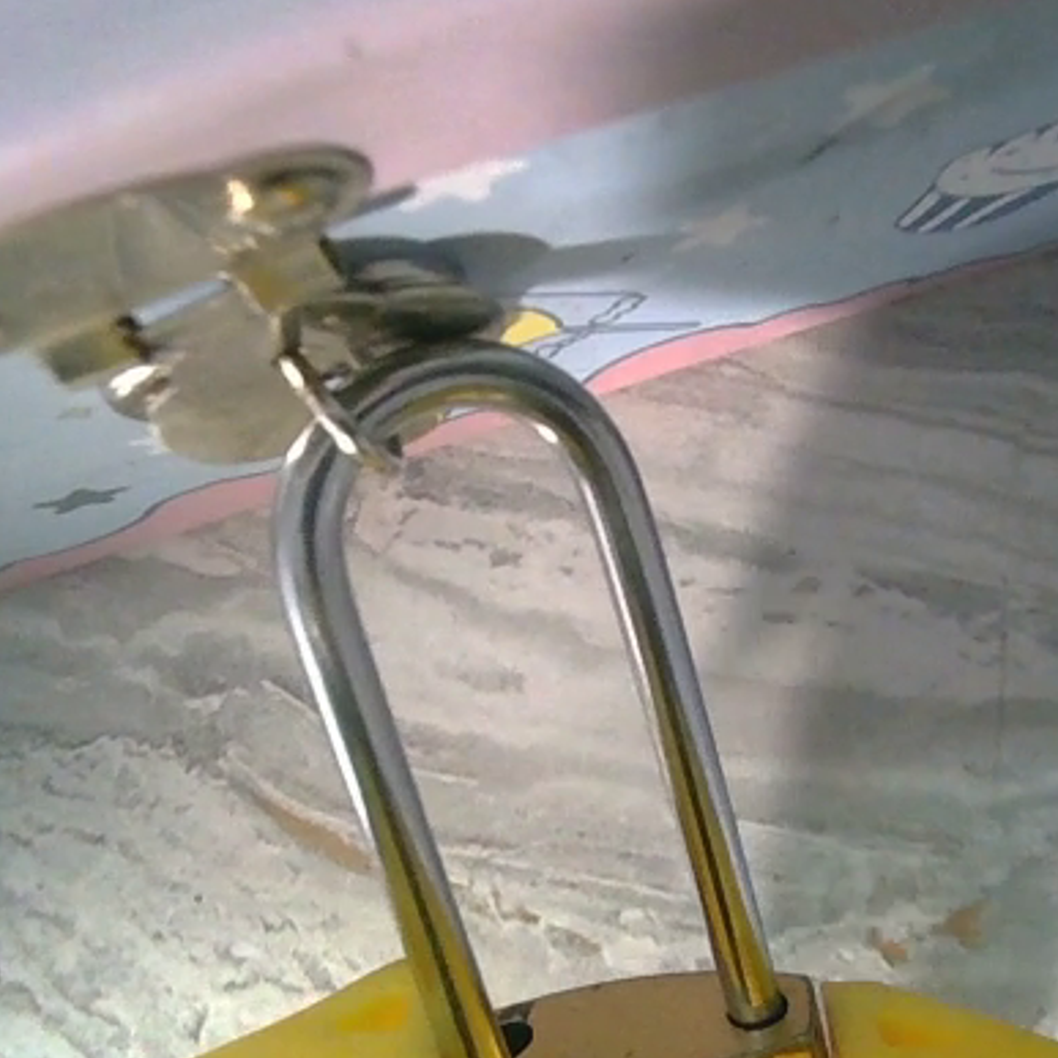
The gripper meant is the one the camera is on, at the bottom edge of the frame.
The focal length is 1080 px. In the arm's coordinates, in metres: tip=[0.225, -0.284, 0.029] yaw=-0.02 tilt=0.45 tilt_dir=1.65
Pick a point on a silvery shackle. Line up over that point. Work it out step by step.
Silvery shackle: at (690, 780)
Where the gripper would land: (649, 1037)
Offset right in the picture ≈ 0.003 m
Offset up in the picture ≈ 0.025 m
Picture right, in the arm's axes = (cos(yaw), sin(yaw)) = (cos(-0.02), sin(-0.02)) = (1.000, -0.020)
Picture up, in the arm's axes = (-sin(yaw), cos(yaw)) = (0.020, 1.000)
Move = offset right × picture right + offset up × picture up = 0.003 × (1.000, -0.020) + 0.025 × (0.020, 1.000) = (0.004, 0.025) m
New position = tip + move = (0.225, -0.284) + (0.004, 0.025) = (0.229, -0.259) m
Distance to move = √(0.004² + 0.025²) = 0.025 m
Lined up already (within 0.02 m)? 0.025 ≥ 0.02, so no
